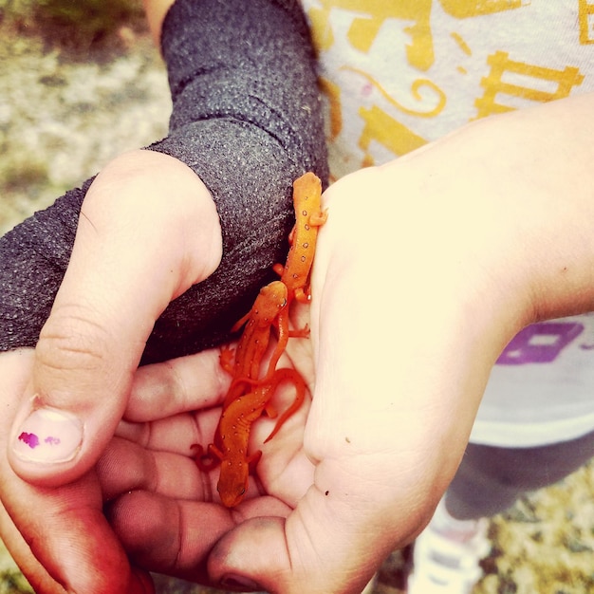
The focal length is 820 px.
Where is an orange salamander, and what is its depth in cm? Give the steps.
Location: (299, 255)
Edges: (272, 367), (312, 174)
Apparent size = sqrt((312 - 272)**2 + (367 - 174)**2) = 197 px
Actual size ~ 4.2 cm
Depth = focal length * actual size / apparent size = 820 * 4.2 / 197 = 17.5 cm
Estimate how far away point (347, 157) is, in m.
0.192
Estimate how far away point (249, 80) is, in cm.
17.9
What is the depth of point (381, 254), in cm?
14.4
